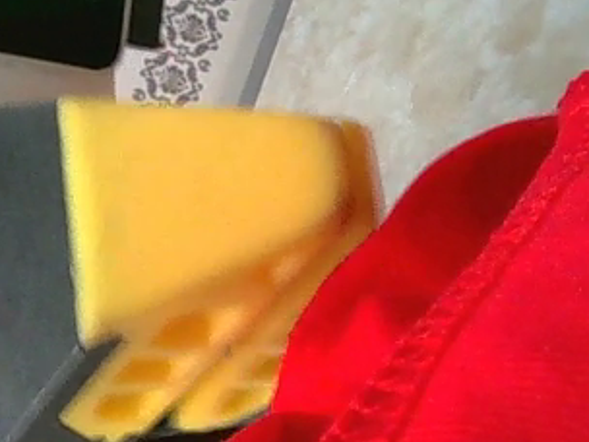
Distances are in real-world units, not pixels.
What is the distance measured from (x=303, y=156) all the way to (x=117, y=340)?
3.3cm

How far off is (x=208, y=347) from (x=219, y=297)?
1.3 centimetres

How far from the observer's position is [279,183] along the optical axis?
0.317 feet

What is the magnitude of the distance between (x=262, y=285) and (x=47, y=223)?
31 millimetres

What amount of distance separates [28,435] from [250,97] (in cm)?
73.8

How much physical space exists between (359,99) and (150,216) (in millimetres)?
528

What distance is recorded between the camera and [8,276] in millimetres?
112

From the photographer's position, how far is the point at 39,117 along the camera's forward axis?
10.6 centimetres

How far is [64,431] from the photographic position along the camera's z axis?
11.3 centimetres

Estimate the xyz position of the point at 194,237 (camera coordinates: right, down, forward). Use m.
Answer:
(-0.013, 0.002, 0.095)

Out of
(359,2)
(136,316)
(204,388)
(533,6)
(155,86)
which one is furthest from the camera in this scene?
(155,86)

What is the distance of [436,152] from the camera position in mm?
503

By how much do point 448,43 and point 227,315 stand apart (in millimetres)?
467

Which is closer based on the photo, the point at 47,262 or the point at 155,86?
the point at 47,262

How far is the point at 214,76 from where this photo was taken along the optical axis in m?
0.842

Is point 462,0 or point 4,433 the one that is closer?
point 4,433

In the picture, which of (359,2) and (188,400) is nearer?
(188,400)

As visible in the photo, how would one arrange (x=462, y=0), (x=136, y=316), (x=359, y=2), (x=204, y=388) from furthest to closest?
(x=359, y=2), (x=462, y=0), (x=204, y=388), (x=136, y=316)

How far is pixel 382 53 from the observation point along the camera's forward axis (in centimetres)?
60.6

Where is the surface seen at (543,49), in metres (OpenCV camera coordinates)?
(0.141, -0.097, 0.455)

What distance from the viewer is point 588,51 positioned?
426 millimetres

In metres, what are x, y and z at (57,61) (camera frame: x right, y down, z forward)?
(-0.053, -0.036, 0.168)

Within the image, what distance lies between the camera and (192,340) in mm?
105
